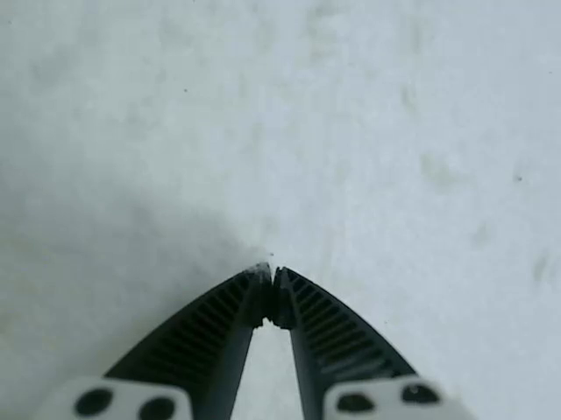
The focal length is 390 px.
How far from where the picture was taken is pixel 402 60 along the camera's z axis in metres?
0.161

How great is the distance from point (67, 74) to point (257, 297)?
8.9 centimetres

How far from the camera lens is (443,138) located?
0.544 feet

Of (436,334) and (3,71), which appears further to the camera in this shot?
(436,334)

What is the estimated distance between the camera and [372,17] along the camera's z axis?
157 mm

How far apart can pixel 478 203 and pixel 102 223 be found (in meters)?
0.147

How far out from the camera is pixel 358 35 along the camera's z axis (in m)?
0.154

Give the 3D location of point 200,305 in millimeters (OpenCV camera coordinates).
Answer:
(-24, 26, 107)

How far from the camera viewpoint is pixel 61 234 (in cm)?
11.9

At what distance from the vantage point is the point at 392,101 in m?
0.158

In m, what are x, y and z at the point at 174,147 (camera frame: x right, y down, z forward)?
(-0.038, -0.021, 0.131)

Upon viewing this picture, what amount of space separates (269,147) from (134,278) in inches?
2.48

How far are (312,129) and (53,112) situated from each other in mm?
84

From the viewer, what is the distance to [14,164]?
0.115 metres

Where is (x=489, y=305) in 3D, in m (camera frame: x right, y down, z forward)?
(0.087, 0.042, 0.172)

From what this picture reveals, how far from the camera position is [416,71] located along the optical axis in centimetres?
16.3

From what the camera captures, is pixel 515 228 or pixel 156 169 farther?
pixel 515 228

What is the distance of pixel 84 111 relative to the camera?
12.2 centimetres

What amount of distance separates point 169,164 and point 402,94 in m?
0.096

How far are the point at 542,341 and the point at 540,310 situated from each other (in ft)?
0.048

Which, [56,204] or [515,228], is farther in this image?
[515,228]
